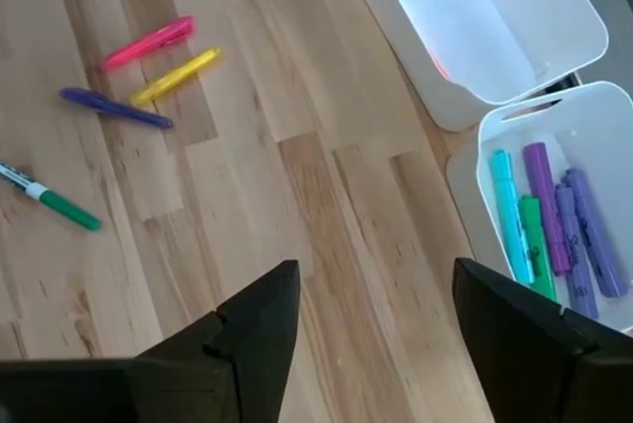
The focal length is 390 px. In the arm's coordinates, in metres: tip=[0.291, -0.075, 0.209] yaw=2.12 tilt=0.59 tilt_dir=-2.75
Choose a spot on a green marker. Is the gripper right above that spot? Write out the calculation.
Green marker: pixel (63, 206)
Where the gripper would land: (328, 288)
Gap right in the image ≈ -0.207 m
Gap up in the image ≈ 0.060 m
Image right, in the arm's axes = (cos(yaw), sin(yaw)) = (cos(2.12), sin(2.12)) = (-0.522, 0.853)
Image up, in the arm's axes = (-sin(yaw), cos(yaw)) = (-0.853, -0.522)
Move = gap right × image right + gap up × image up = -0.207 × (-0.522, 0.853) + 0.060 × (-0.853, -0.522) = (0.057, -0.208) m
Target = tip + move = (0.291, -0.075) + (0.057, -0.208) = (0.348, -0.283) m
Length of the move = √(0.057² + (-0.208)²) = 0.216 m
Lined up (within 0.02 m)? 0.216 ≥ 0.02, so no
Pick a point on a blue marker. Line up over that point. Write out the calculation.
Blue marker: pixel (514, 238)
Where the gripper would land: (328, 288)
Gap right in the image ≈ 0.159 m
Gap up in the image ≈ 0.043 m
Image right, in the arm's axes = (cos(yaw), sin(yaw)) = (cos(2.12), sin(2.12)) = (-0.522, 0.853)
Image up, in the arm's axes = (-sin(yaw), cos(yaw)) = (-0.853, -0.522)
Move = gap right × image right + gap up × image up = 0.159 × (-0.522, 0.853) + 0.043 × (-0.853, -0.522) = (-0.120, 0.113) m
Target = tip + move = (0.291, -0.075) + (-0.120, 0.113) = (0.171, 0.038) m
Length of the move = √((-0.120)² + 0.113²) = 0.165 m
Lined up already (within 0.02 m)? 0.165 ≥ 0.02, so no
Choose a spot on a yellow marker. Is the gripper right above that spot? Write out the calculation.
Yellow marker: pixel (181, 74)
Where the gripper would land: (328, 288)
Gap right in the image ≈ -0.128 m
Gap up in the image ≈ 0.177 m
Image right, in the arm's axes = (cos(yaw), sin(yaw)) = (cos(2.12), sin(2.12)) = (-0.522, 0.853)
Image up, in the arm's axes = (-sin(yaw), cos(yaw)) = (-0.853, -0.522)
Move = gap right × image right + gap up × image up = -0.128 × (-0.522, 0.853) + 0.177 × (-0.853, -0.522) = (-0.084, -0.202) m
Target = tip + move = (0.291, -0.075) + (-0.084, -0.202) = (0.207, -0.277) m
Length of the move = √((-0.084)² + (-0.202)²) = 0.219 m
Lined up (within 0.02 m)? 0.219 ≥ 0.02, so no
